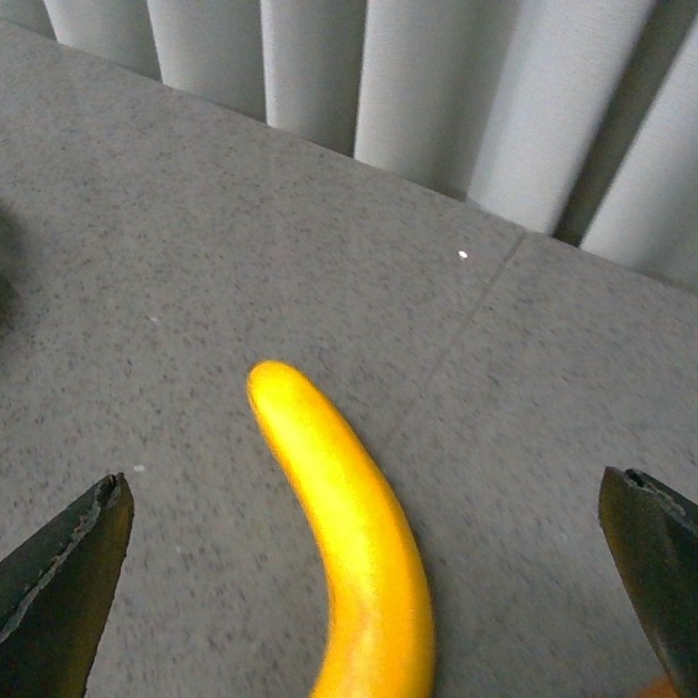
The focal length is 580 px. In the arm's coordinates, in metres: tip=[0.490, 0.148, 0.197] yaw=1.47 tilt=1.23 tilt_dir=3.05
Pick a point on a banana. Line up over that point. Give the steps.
Banana: at (380, 639)
Going straight down, the gripper lands at: (327, 665)
Gap right in the image ≈ 0.018 m
Gap up in the image ≈ 0.007 m
Image right, in the arm's axes = (cos(yaw), sin(yaw)) = (cos(1.47), sin(1.47)) = (0.101, 0.995)
Image up, in the arm's axes = (-sin(yaw), cos(yaw)) = (-0.995, 0.101)
Move = gap right · image right + gap up · image up = 0.018 · (0.101, 0.995) + 0.007 · (-0.995, 0.101) = (-0.005, 0.019) m
Target = tip + move = (0.490, 0.148) + (-0.005, 0.019) = (0.485, 0.167) m
Length of the move = √((-0.005)² + 0.019²) = 0.01965 m
Already lined up (within 0.02 m)? 0.01965 < 0.02, so yes
